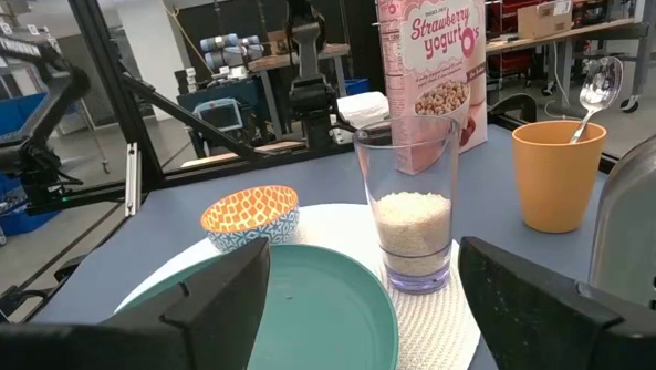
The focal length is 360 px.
The camera sees the spoon at (594, 85) at a depth of 35.2 centimetres.
The straight-line distance between point (583, 266) and point (534, 280) is 30.2 centimetres.
Checking point (302, 194) against point (545, 346), the one with less depth is point (545, 346).
The z-distance from the camera to point (635, 85) is 324.7 centimetres.
The distance from the camera to point (583, 266) comes out to 31.0 centimetres.
Measured from the camera, point (485, 192) is 47.3 centimetres away.
The camera sees point (51, 235) at a depth of 287.1 centimetres.
The spoon at (594, 85) and point (51, 235) are 358.9 centimetres apart.
